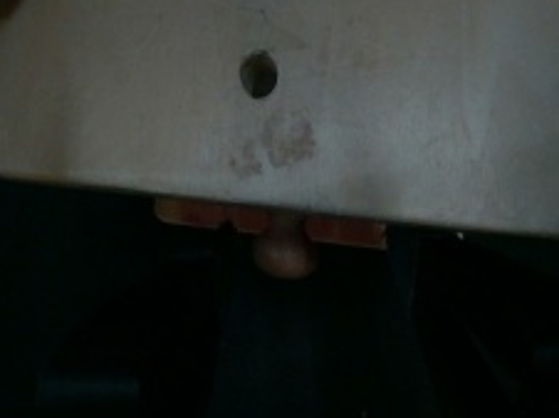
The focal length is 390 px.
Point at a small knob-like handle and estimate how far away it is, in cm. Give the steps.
Position in the image: (280, 255)
Edges: (253, 244), (312, 244)
Apparent size = 312 − 253 = 59 px
Actual size ≈ 2.2 cm
Distance = focal length × actual size ÷ apparent size = 390 × 2.2 ÷ 59 = 14.5 cm
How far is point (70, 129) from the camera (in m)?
0.097
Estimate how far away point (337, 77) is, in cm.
9.2
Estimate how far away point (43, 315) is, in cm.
21.6
